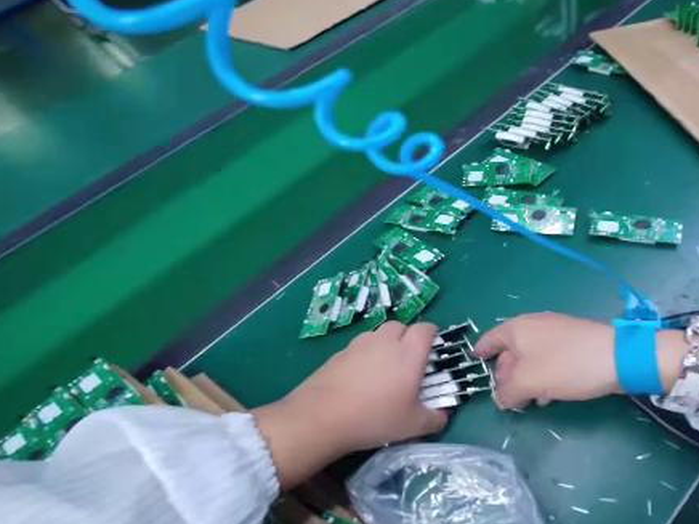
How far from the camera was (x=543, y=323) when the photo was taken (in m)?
0.270

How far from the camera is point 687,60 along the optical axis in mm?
471

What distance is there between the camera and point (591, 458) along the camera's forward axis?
0.289 metres

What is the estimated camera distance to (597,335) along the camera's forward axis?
24.4 centimetres

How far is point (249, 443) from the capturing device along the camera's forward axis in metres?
0.238

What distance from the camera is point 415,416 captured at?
0.293 meters

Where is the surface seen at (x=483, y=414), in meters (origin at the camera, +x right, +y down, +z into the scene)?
(0.091, 0.135, 0.327)

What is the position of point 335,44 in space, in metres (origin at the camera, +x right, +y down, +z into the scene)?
(-0.014, -0.428, 0.769)

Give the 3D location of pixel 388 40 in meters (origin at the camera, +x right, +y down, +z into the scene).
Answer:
(0.062, -0.427, 0.737)

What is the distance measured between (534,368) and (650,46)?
1.688 ft

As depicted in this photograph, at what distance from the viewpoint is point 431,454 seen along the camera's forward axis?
281mm

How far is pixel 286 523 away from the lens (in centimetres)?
28.2

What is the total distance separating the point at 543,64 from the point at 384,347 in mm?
499

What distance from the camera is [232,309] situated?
0.482m
